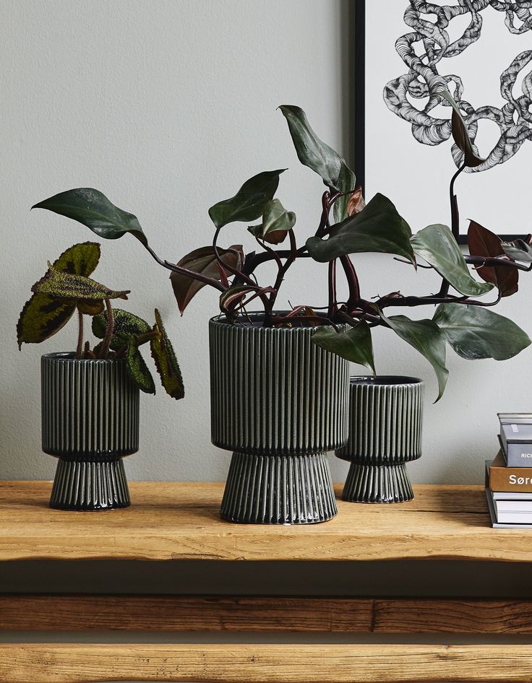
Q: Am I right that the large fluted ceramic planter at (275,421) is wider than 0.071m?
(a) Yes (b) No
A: (a) Yes
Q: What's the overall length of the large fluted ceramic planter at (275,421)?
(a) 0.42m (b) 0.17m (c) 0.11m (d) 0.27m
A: (d) 0.27m
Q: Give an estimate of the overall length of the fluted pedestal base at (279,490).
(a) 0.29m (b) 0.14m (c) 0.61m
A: (b) 0.14m
